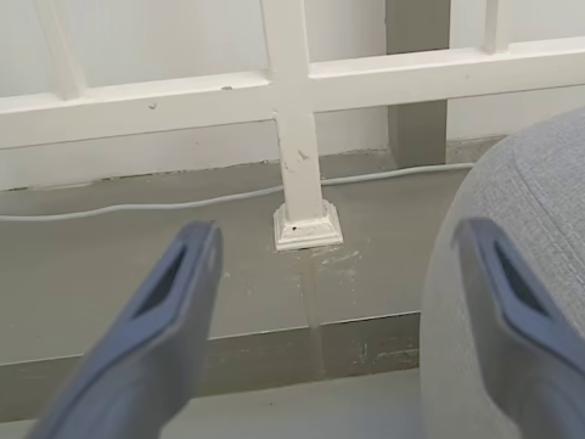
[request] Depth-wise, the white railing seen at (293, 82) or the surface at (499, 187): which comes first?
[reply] The surface at (499, 187).
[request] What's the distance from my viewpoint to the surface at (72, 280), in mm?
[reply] 639 mm.
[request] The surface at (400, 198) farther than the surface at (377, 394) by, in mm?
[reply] 140 mm.
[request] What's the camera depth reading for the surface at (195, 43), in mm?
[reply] 790 mm.
